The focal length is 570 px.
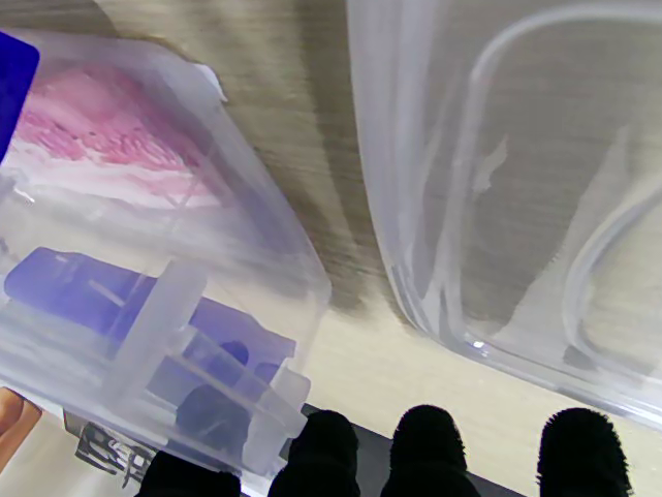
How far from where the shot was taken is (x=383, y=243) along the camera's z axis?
0.15 m

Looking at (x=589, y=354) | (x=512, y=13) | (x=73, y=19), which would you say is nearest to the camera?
(x=512, y=13)

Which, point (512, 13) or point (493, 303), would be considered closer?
point (512, 13)

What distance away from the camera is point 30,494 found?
55.3 cm

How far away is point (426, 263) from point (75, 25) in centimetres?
10.1

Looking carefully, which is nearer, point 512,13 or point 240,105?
point 512,13

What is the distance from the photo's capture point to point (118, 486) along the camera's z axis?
21.26 inches

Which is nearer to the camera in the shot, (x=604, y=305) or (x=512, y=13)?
(x=512, y=13)

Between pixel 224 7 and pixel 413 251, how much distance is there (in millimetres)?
76

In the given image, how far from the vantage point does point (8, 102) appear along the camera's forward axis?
91 millimetres

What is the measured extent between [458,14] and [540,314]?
9.1 cm

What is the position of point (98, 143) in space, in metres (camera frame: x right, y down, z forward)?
(-0.066, -0.030, 0.152)

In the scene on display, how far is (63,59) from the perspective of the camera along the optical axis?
0.12 meters

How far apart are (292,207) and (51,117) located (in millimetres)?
73

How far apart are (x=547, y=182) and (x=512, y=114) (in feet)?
0.06

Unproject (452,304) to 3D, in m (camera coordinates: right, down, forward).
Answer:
(0.033, 0.015, 0.164)

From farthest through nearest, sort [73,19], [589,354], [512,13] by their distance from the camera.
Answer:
[589,354], [73,19], [512,13]

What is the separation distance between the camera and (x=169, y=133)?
0.437ft

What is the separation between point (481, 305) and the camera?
0.16 m

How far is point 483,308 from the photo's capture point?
159 millimetres

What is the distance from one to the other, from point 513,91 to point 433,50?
0.044 ft

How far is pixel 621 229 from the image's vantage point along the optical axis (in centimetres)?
10.7

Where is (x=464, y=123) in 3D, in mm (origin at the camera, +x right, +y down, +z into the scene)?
(22, -21, 98)
